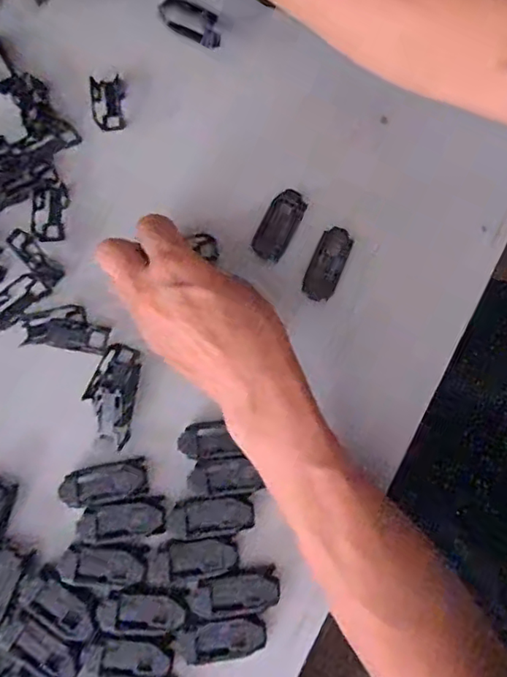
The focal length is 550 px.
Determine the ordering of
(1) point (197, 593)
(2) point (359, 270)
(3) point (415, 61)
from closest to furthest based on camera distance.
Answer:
(3) point (415, 61) → (1) point (197, 593) → (2) point (359, 270)

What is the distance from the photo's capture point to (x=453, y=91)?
29.0cm

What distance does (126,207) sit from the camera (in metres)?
0.398

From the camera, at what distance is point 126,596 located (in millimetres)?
360

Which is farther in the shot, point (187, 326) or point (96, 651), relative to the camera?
point (96, 651)

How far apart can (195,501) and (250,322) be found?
12.4 cm

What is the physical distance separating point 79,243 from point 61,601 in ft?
0.713

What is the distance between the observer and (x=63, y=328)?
384mm

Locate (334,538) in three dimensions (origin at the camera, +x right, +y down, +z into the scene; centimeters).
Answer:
(4.5, 10.2, 29.9)

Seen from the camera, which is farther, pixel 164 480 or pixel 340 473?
pixel 164 480

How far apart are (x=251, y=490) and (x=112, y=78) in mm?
299

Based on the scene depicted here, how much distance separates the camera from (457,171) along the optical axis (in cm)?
36.9

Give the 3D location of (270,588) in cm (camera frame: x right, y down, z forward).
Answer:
(1.4, 14.3, 34.6)

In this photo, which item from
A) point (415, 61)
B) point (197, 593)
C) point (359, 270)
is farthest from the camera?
point (359, 270)

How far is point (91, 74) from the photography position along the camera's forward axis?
1.310 ft

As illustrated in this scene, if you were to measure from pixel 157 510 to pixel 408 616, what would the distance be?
0.158 m

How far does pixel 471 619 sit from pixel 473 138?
0.295 metres

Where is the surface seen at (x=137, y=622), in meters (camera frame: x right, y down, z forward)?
(-0.061, 0.160, 0.357)

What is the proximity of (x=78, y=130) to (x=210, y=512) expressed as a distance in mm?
272

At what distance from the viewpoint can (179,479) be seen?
36.1 centimetres

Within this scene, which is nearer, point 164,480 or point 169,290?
point 169,290

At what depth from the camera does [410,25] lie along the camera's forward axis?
0.906ft

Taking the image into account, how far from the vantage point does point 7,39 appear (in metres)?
0.408
